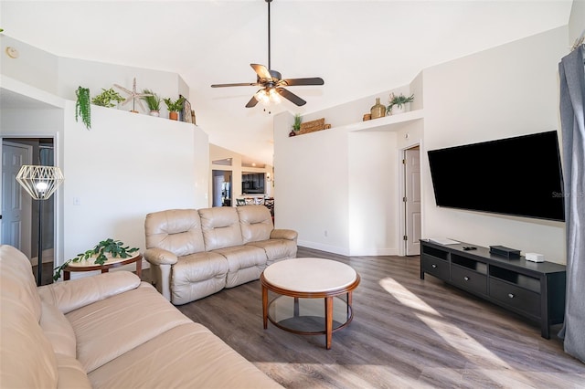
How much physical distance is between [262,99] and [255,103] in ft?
1.30

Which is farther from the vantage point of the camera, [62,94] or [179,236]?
[62,94]

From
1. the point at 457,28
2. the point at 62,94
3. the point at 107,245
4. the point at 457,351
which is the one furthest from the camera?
the point at 62,94

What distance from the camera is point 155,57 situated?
13.1 feet

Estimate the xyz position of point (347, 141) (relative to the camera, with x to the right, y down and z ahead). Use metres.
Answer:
(1.04, -1.01, 4.72)

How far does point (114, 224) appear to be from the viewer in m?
3.77

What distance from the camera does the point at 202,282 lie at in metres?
2.80

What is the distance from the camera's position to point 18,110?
3.33 m

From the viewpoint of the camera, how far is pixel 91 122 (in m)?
3.60

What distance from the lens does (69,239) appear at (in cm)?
344

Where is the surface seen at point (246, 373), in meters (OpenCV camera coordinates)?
(-0.20, 0.77, 1.07)

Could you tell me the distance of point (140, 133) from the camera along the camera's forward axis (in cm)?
402

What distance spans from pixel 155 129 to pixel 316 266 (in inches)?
138

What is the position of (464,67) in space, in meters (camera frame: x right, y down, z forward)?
(2.31, -1.71, 3.37)

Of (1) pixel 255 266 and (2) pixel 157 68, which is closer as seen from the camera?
(1) pixel 255 266

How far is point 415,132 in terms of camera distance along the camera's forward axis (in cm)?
407

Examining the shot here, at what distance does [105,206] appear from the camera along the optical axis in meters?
3.71

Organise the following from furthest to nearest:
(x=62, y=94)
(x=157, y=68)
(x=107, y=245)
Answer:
1. (x=157, y=68)
2. (x=62, y=94)
3. (x=107, y=245)

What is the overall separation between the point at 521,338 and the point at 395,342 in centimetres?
108

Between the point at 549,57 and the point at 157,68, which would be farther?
the point at 157,68

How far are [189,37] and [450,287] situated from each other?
16.3 feet

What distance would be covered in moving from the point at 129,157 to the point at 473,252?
486cm

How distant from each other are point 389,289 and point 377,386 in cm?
167
